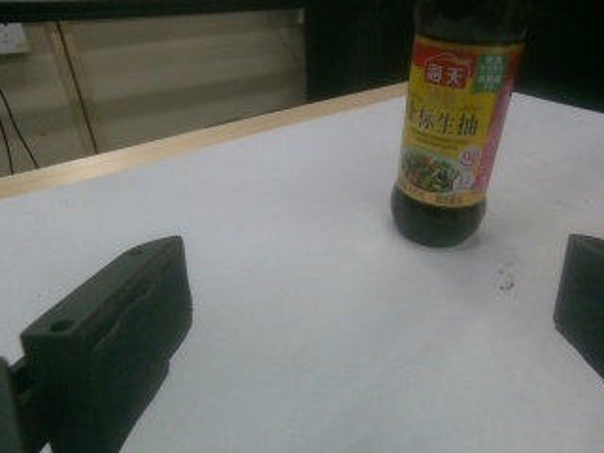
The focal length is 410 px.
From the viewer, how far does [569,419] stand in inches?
6.77

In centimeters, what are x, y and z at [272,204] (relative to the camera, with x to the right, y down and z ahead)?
(-2.3, -1.7, 32.8)

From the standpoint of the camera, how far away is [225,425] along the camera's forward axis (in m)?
0.18

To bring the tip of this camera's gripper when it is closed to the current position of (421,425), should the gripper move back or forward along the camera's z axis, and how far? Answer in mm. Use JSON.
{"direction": "forward", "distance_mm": 61}

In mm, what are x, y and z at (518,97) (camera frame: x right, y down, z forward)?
(326, -195, 591)

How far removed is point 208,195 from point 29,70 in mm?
1195

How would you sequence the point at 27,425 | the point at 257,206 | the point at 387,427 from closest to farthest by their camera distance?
the point at 27,425, the point at 387,427, the point at 257,206

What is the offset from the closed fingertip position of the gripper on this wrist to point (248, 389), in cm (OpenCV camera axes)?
(-4.3, 6.9, 7.8)

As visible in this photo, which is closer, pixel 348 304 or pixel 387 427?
pixel 387 427

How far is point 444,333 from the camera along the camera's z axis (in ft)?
0.71

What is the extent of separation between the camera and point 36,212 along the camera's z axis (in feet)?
1.05

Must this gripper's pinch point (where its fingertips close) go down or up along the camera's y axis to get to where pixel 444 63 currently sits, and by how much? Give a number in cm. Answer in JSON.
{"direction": "up", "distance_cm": 9.4}

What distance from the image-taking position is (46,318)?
0.207 feet

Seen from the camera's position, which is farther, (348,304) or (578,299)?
(348,304)

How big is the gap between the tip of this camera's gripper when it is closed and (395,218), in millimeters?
183

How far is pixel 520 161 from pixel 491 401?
295 millimetres

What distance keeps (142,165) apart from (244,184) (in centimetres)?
13.7

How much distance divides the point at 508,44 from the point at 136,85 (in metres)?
1.46

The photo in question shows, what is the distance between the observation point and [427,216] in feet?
0.86

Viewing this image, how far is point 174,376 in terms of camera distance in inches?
7.73

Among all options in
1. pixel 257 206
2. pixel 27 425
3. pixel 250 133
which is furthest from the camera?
pixel 250 133

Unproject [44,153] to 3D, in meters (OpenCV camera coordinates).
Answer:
(-0.802, -0.227, 1.326)

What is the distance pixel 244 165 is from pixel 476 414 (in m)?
0.29

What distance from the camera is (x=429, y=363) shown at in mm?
199

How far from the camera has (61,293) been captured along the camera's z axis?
0.24 meters

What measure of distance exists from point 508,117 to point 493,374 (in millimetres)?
423

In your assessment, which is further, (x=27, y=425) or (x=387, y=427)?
(x=387, y=427)
